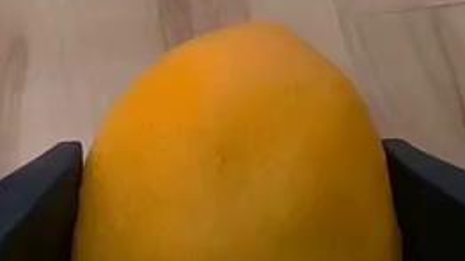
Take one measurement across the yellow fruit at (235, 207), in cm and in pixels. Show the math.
Actual size: about 4.8 cm
Opposite edges: (80, 207), (391, 207)
Size in pixels = 391 - 80 = 311 px
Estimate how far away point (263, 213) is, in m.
0.08
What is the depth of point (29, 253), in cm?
7.7
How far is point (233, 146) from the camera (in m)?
0.08
